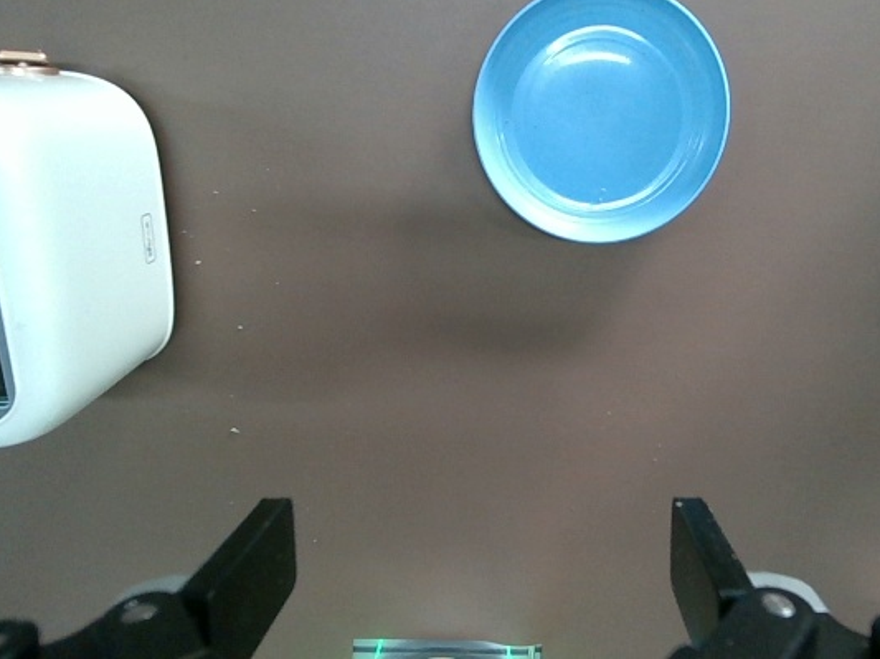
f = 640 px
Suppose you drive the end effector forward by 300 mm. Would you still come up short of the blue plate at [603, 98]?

Yes

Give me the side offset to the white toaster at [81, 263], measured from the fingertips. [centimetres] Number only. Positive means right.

-27.1

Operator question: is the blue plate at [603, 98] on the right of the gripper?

Yes

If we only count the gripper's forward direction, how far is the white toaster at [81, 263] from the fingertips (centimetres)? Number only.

24.1

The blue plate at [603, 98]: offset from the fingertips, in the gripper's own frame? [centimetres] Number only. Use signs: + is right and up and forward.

7.1, 16.7, 35.8

